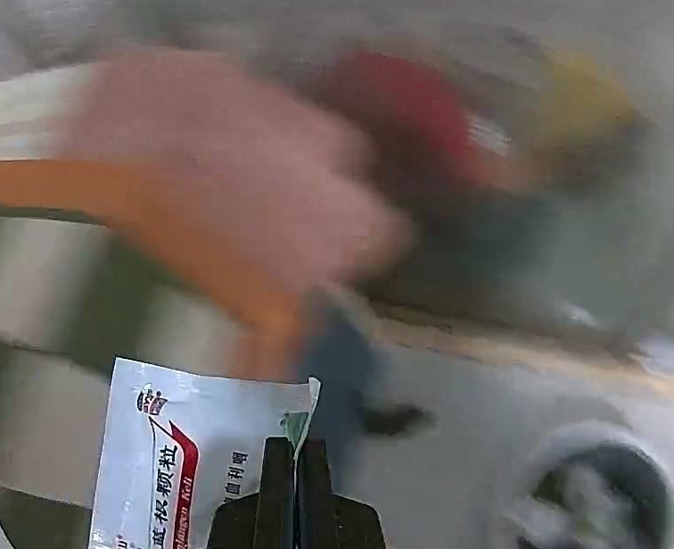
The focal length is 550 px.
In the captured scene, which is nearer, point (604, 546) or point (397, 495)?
point (604, 546)

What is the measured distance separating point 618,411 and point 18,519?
93.6cm

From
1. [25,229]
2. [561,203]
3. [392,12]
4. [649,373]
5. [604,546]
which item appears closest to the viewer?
[25,229]

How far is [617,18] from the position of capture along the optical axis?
0.328 metres

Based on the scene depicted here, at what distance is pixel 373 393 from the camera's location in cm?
102.8

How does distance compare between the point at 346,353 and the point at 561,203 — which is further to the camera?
the point at 346,353

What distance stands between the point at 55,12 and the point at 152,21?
120 mm

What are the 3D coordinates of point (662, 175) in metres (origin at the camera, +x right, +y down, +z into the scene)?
(0.314, -0.099, 0.459)

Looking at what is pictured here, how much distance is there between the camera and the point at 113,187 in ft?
1.021

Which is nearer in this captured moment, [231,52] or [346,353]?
[231,52]

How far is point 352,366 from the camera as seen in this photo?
81.6 centimetres

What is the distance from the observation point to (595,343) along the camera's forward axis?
2.902 ft

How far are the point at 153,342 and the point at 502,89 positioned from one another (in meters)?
0.350

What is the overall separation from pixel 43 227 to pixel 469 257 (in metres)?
0.584

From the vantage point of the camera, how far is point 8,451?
25.0 centimetres

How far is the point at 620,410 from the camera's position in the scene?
87.9 cm

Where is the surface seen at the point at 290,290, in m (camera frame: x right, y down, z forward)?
(-0.039, 0.013, 0.456)

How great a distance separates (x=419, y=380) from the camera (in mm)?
1015

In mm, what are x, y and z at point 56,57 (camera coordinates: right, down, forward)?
(-327, -266, 563)

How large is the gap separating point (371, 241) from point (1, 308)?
0.304 meters

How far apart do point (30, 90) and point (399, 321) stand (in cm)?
81.3

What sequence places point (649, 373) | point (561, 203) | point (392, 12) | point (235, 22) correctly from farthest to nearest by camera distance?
point (649, 373)
point (561, 203)
point (235, 22)
point (392, 12)

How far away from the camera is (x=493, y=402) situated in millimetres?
956
